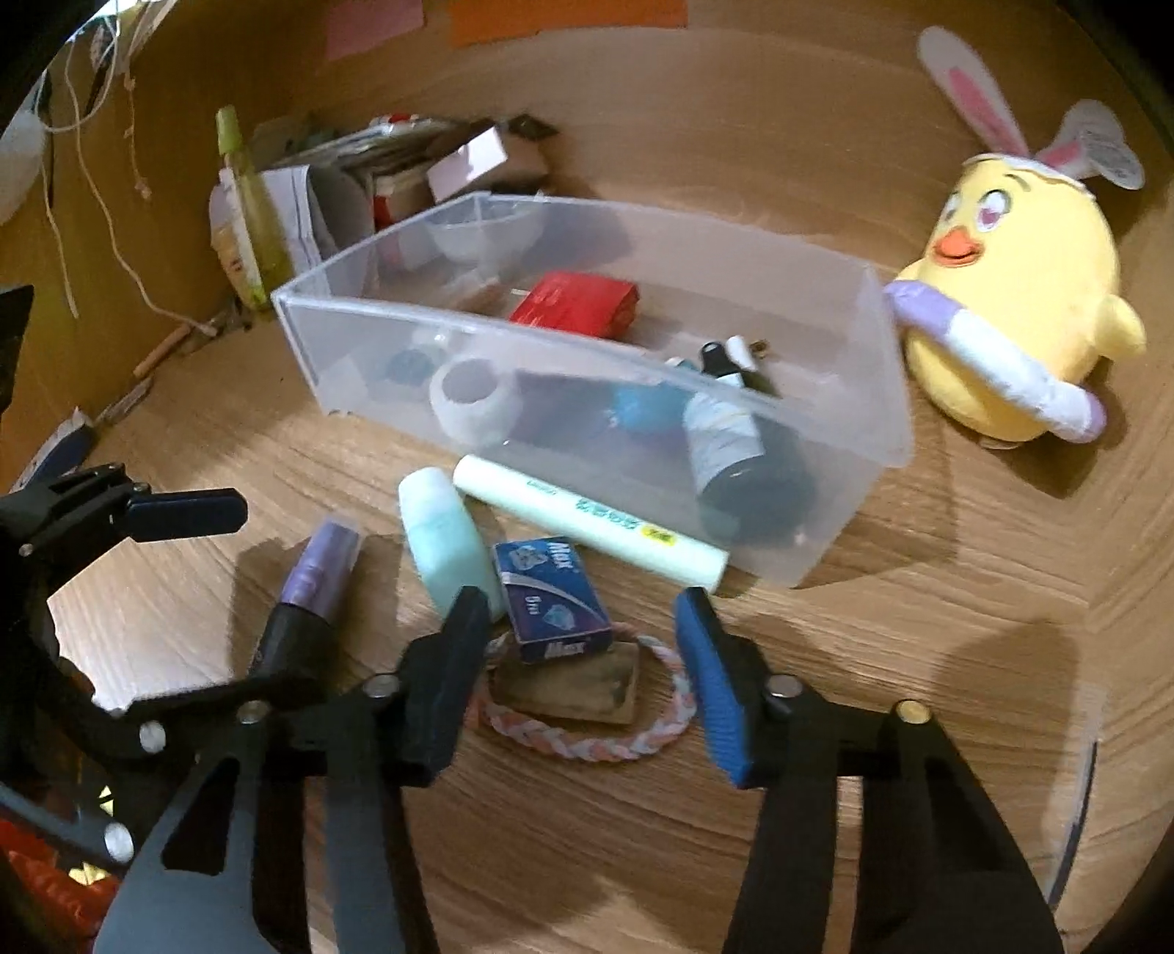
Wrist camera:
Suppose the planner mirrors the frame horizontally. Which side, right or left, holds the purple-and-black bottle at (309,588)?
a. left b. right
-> b. right
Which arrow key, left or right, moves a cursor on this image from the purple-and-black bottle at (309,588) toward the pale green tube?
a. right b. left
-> a. right
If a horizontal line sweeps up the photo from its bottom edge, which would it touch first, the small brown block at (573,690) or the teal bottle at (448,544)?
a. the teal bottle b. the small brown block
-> b. the small brown block
